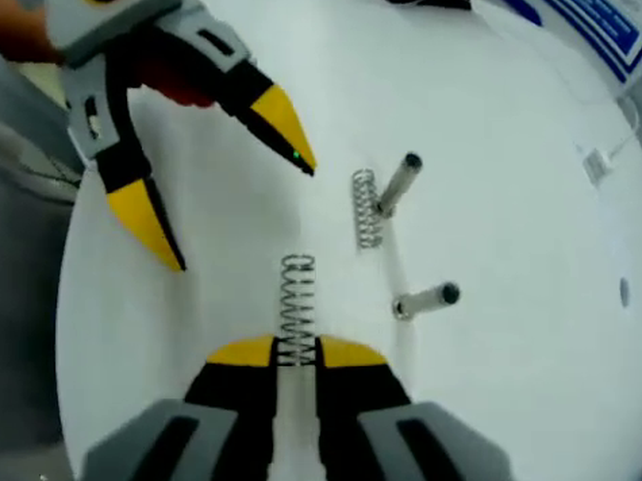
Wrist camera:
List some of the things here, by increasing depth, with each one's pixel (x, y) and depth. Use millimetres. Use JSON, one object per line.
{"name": "black cap", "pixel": [450, 293], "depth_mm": 111}
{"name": "metal cylinder", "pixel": [445, 295], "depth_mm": 112}
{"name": "metal cylinder", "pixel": [411, 164], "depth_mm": 142}

